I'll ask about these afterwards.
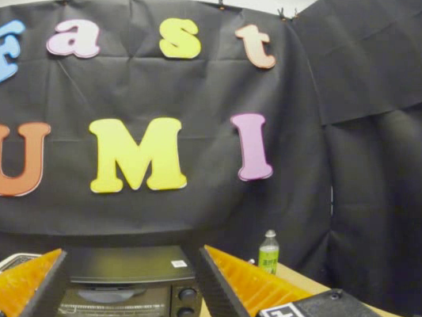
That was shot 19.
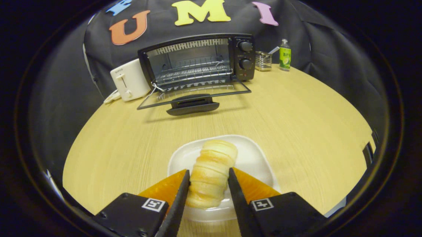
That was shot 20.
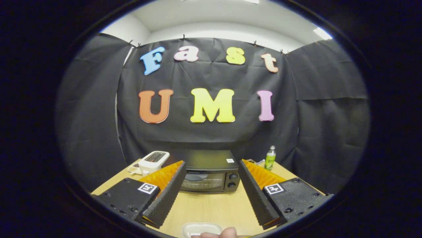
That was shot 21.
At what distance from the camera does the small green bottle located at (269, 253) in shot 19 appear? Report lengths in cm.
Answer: I'd say 68 centimetres.
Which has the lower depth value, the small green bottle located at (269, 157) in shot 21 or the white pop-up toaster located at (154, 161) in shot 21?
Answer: That would be the white pop-up toaster.
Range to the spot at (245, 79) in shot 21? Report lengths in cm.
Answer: About 83 centimetres from the camera.
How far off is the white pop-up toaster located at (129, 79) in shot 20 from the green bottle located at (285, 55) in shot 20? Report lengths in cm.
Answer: Best guess: 66 centimetres.
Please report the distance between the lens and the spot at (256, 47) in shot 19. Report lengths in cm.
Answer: 114 centimetres, roughly.
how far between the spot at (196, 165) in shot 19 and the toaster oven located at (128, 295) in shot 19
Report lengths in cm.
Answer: I'd say 61 centimetres.
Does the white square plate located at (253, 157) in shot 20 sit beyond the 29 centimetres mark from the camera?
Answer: Nope
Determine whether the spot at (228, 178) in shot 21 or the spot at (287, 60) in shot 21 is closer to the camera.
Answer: Should be the spot at (228, 178) in shot 21.
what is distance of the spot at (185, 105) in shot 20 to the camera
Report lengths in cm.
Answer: Roughly 24 centimetres from the viewpoint.
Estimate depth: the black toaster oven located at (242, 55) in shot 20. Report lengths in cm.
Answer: I'd say 29 centimetres.
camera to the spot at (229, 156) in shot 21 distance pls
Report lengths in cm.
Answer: 50 centimetres or so.
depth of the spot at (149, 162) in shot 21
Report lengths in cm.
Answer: About 40 centimetres from the camera.
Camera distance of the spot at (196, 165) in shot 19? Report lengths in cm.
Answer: It's roughly 94 centimetres from the lens.
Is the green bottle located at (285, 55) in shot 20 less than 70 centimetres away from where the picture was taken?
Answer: Yep
